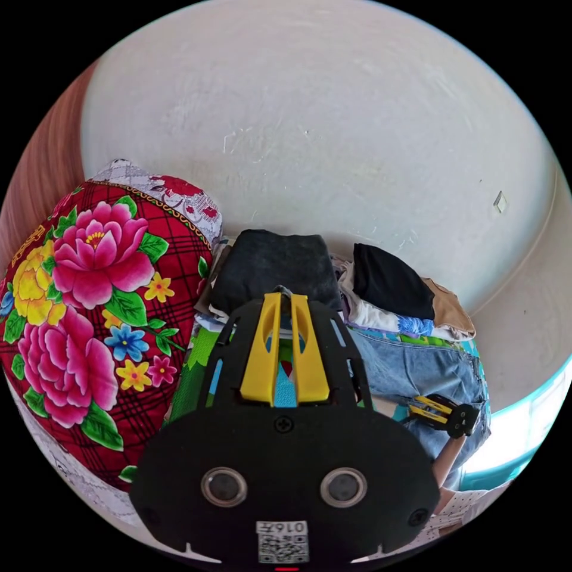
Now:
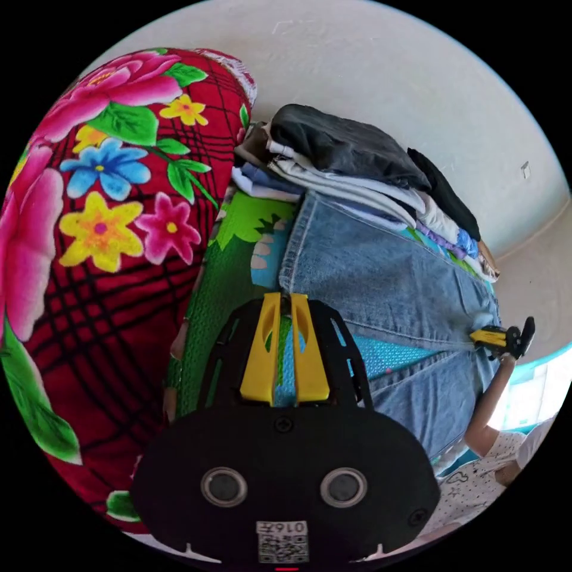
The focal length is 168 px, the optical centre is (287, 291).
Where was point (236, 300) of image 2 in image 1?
[195, 398]
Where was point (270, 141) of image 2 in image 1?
[211, 304]
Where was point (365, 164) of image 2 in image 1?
hidden
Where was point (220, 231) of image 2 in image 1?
[190, 356]
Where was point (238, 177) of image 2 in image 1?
[200, 321]
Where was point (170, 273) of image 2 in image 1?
[163, 389]
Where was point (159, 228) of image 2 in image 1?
[157, 372]
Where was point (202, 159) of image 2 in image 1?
[173, 325]
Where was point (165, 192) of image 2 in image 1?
[157, 355]
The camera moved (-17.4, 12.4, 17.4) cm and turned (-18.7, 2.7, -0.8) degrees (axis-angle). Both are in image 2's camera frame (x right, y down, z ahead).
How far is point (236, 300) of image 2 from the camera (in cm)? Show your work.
Same point in image 1: (195, 398)
Lens distortion: too large to triangulate
Depth by eye ≈ 18.5 cm
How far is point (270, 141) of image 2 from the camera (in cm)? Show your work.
Same point in image 1: (211, 304)
Lens distortion: too large to triangulate
Depth by eye ≈ 18.0 cm
